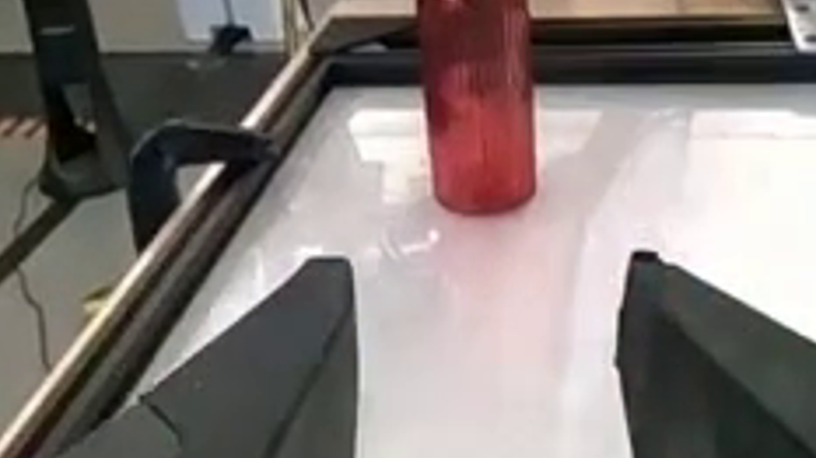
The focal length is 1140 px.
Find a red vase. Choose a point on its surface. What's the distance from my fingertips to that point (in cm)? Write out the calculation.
Where the fingertips would meet: pixel (493, 306), depth ~ 11.0 cm
Red vase: pixel (474, 26), depth ~ 51.5 cm
Forward = object depth - fingertip depth = 51.5 - 11.0 = 40.5 cm
Right of the fingertips ~ 2.9 cm
Down from the fingertips ~ -5.6 cm
Total distance = sqrt(forward**2 + right**2 + down**2) = sqrt(40.5**2 + 2.9**2 + (-5.6)**2) = 41.0 cm
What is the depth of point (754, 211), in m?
0.53
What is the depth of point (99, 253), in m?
2.24
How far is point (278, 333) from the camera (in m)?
0.09
